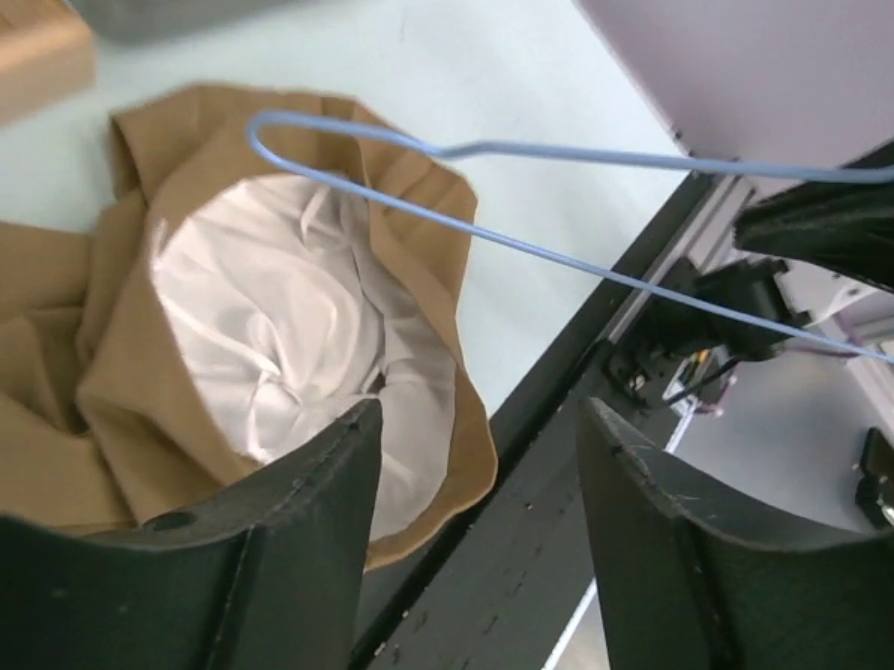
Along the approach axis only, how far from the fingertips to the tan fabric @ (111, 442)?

5.3 centimetres.

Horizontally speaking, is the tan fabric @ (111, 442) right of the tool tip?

No.

